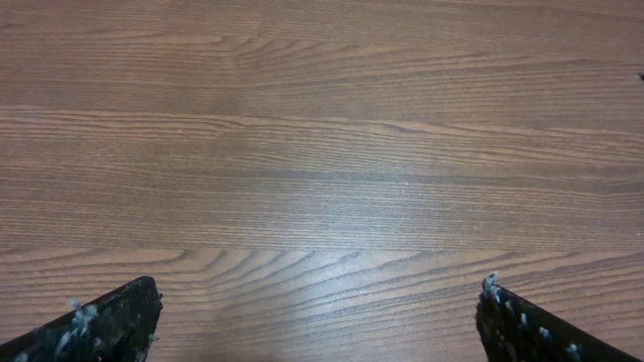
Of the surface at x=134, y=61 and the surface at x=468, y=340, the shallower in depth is the surface at x=468, y=340.
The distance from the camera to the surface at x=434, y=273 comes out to thirty-five centimetres.
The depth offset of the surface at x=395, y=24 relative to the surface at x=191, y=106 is seven centimetres.
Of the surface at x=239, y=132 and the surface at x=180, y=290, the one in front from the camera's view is the surface at x=180, y=290.
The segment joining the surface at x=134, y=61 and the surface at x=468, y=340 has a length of fifty-one centimetres.
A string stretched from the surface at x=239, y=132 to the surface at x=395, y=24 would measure twenty-seven centimetres.
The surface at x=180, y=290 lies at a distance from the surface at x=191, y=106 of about twenty-one centimetres.
